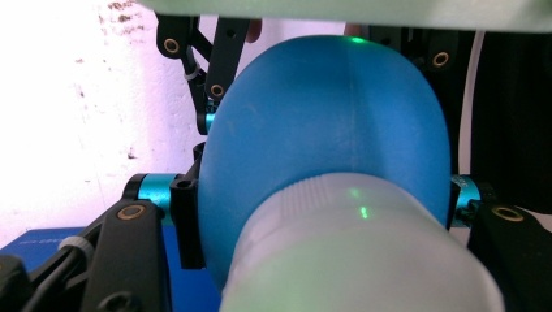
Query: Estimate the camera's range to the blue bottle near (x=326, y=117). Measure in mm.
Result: 78 mm
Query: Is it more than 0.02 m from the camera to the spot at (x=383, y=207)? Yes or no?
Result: yes
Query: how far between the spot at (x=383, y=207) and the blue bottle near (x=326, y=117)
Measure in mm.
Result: 29 mm
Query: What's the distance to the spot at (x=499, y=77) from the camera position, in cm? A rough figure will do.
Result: 33 cm
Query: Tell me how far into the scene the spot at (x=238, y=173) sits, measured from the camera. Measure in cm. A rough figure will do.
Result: 8 cm
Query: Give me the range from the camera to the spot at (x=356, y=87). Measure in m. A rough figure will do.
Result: 0.08 m
